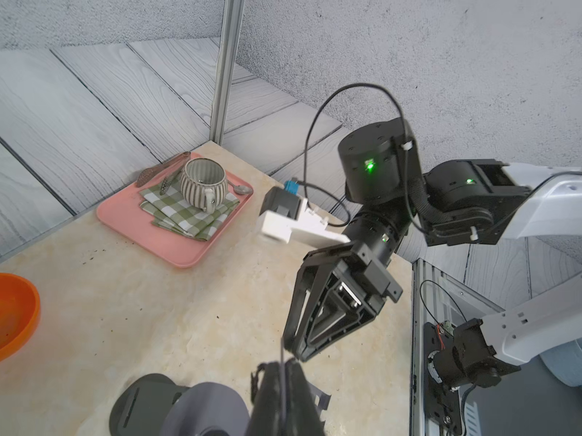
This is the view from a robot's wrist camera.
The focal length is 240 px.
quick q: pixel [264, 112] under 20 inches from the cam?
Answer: No
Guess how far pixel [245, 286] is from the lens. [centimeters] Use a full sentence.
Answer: Seen from the camera, pixel [245, 286] lies at a depth of 47.3 centimeters.
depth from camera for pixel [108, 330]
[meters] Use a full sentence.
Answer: Looking through the camera, pixel [108, 330] is about 0.341 meters away.
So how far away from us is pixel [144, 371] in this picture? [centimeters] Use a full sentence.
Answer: In camera coordinates, pixel [144, 371] has a depth of 32.7 centimeters.
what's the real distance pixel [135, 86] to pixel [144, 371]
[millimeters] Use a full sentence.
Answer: The straight-line distance between pixel [135, 86] and pixel [144, 371] is 464 millimeters.
